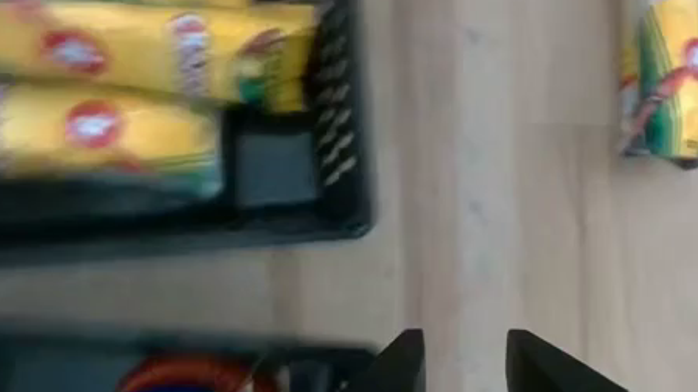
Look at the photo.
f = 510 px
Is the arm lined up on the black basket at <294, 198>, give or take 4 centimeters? no
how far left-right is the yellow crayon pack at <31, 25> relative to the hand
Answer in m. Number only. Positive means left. 0.107
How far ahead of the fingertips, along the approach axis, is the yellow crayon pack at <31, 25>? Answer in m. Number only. 0.041
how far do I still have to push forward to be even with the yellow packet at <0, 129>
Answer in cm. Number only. 4.9
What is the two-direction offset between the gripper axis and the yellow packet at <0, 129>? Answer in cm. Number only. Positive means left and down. (12.9, -4.1)
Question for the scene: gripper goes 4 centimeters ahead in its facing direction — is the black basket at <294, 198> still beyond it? yes
